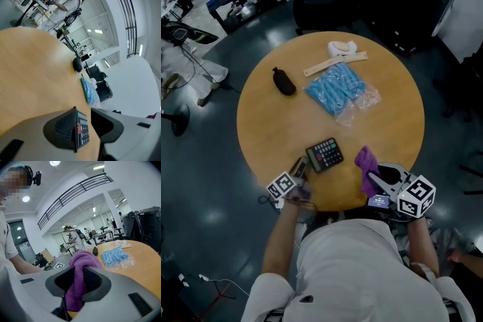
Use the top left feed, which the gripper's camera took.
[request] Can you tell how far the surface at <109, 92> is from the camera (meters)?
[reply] 1.374
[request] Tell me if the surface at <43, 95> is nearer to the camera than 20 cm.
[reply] Yes.
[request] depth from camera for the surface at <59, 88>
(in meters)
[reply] 0.188
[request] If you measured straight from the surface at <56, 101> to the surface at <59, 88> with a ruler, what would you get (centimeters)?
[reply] 5.1
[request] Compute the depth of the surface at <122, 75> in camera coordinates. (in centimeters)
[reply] 202.4
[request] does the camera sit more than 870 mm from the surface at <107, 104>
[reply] Yes.
